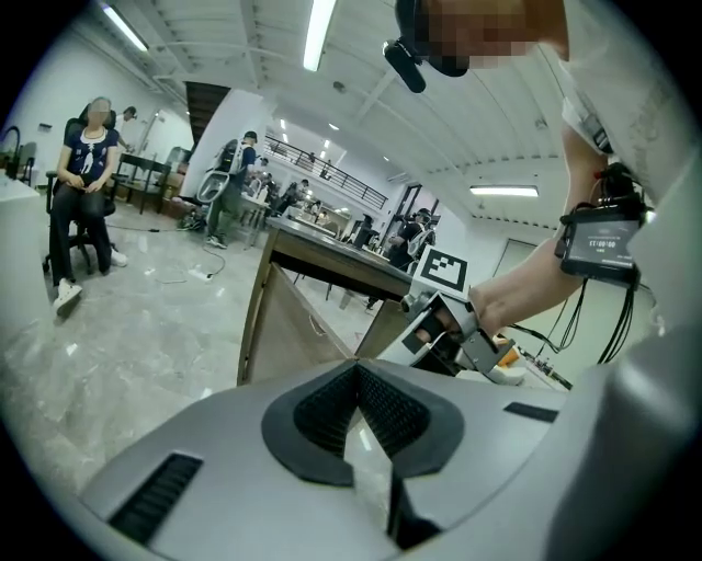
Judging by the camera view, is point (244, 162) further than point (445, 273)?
Yes

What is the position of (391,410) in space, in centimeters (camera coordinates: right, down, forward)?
(1.9, 7.0, 7.1)

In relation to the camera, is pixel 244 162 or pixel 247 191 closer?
pixel 244 162

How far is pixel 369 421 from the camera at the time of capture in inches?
3.38

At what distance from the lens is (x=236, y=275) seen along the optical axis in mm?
1482

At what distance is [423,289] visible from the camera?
0.612ft

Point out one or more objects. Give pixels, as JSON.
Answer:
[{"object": "door", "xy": [294, 328]}, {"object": "person", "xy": [83, 198]}]

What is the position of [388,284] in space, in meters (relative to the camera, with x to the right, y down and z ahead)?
(0.110, 0.025, 0.511)

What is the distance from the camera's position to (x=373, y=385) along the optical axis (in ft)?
0.281

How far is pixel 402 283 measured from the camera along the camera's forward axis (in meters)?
0.527

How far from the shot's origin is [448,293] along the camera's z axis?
164mm

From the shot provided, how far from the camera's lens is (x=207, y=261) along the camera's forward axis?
141.8cm

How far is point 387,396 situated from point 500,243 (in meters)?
4.573

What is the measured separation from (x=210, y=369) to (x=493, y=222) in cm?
523.8

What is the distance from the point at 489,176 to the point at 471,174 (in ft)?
1.112

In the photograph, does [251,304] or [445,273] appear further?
[251,304]

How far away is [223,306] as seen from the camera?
101.1 cm

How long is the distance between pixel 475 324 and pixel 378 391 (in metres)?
0.134
